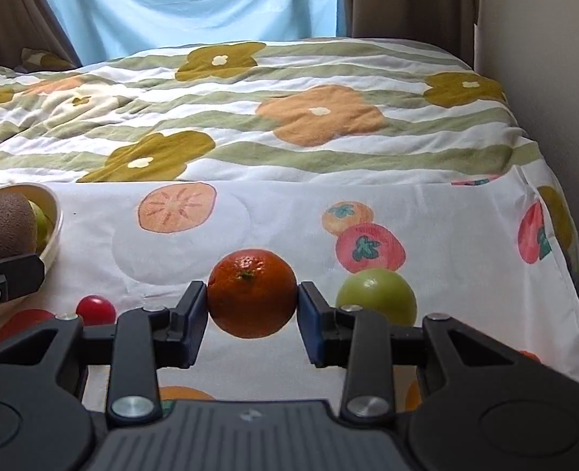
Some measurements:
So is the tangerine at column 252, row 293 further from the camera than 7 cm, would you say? yes
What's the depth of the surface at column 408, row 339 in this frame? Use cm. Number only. 9.3
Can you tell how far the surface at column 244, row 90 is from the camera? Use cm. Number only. 99.6
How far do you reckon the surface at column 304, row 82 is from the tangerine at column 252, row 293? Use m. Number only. 0.959
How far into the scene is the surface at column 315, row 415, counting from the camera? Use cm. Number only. 6.0
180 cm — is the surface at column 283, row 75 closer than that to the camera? yes
